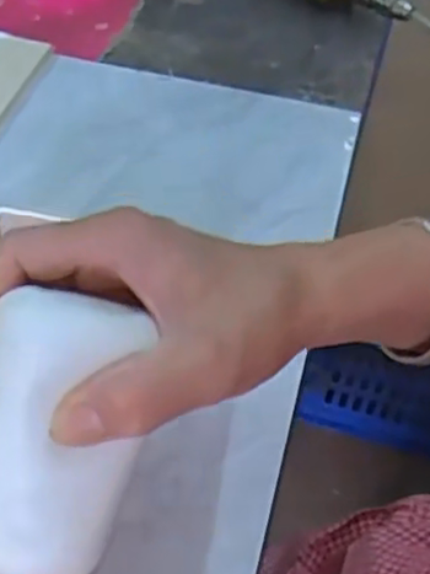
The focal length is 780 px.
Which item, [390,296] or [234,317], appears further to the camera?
[390,296]

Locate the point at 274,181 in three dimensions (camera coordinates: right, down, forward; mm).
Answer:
(40, -72, 536)

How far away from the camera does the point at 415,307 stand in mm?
322

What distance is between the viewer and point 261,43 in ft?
2.070

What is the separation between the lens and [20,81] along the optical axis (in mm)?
573

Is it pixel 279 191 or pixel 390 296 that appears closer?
pixel 390 296

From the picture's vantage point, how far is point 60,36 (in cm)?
65.1

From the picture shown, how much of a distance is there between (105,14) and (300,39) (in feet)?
0.558

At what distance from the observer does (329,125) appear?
57.2 centimetres

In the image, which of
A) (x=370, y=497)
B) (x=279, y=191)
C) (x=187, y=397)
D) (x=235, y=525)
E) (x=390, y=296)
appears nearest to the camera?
(x=187, y=397)

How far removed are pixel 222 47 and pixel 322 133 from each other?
12.8cm

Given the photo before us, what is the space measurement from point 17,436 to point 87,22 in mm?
480

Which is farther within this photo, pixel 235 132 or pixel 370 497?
pixel 370 497

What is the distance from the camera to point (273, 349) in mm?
288

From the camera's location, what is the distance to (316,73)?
0.615 meters

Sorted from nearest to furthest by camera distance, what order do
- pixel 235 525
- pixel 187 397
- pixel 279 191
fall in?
pixel 187 397 → pixel 235 525 → pixel 279 191

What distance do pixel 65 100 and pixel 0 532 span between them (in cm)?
37.5

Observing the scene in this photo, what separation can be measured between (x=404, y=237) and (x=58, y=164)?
0.281 m

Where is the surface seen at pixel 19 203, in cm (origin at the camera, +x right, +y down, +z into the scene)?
(-13.2, -5.6, 51.4)

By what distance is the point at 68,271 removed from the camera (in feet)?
0.947

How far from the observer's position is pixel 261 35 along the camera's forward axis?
0.639 m

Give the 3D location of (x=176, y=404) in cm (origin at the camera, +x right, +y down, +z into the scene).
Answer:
(-1.3, 3.8, 26.3)

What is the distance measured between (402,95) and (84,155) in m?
0.497
